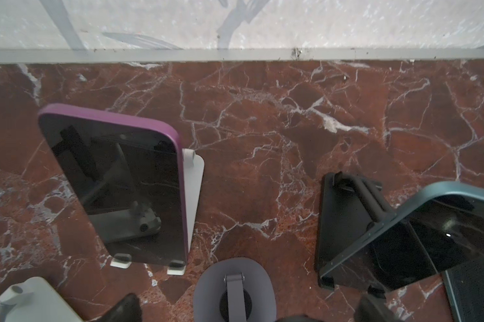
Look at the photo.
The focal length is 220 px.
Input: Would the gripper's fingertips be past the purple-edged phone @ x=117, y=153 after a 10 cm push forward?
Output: yes
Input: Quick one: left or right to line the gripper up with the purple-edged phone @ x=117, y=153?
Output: left
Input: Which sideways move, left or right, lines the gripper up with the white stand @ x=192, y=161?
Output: left
